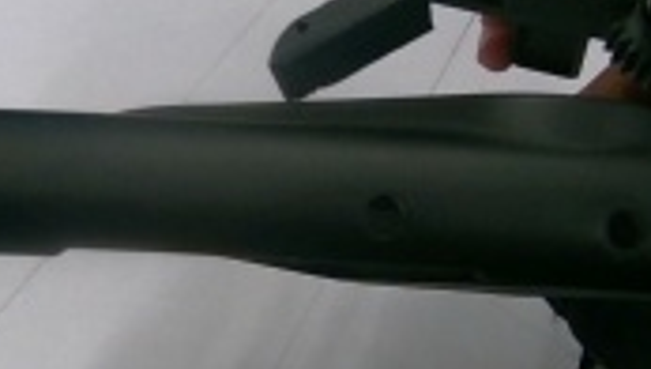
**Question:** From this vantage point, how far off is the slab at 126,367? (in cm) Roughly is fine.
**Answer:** 27 centimeters

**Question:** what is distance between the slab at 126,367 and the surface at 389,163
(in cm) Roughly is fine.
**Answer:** 22 centimeters

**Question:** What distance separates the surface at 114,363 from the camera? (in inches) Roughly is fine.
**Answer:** 11 inches

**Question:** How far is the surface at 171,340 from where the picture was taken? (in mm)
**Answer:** 288 millimeters

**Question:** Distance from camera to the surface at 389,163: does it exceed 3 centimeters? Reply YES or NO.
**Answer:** YES

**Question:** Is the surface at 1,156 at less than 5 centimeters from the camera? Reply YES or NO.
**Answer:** NO

